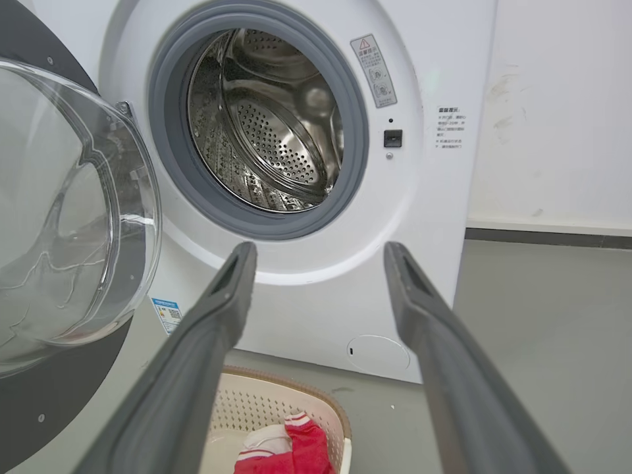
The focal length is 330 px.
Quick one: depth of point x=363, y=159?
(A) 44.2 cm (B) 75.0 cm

A

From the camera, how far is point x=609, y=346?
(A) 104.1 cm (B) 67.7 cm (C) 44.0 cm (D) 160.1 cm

B

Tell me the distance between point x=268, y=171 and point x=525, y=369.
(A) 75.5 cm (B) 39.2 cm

A

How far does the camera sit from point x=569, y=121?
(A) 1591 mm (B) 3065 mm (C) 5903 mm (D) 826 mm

D

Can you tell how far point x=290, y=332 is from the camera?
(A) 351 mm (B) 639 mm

B

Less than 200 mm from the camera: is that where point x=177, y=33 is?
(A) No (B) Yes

A

